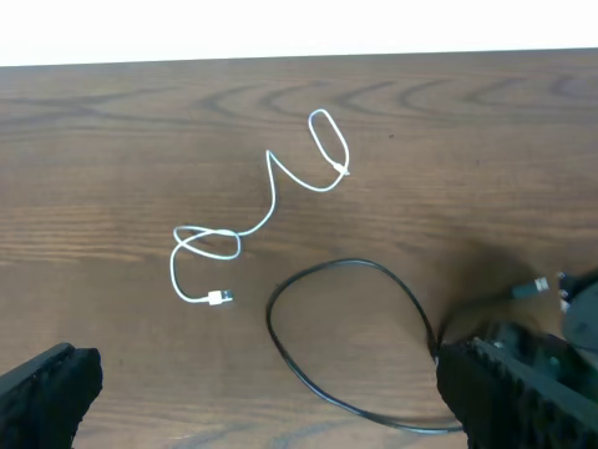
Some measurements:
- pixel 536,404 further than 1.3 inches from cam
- Yes.
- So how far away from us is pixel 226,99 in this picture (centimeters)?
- 60.0 centimeters.
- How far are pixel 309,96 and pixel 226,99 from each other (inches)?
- 4.9 inches.
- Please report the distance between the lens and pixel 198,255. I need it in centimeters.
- 47.7 centimeters.
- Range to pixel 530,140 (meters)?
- 0.588 meters.
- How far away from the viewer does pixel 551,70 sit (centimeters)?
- 65.9 centimeters.
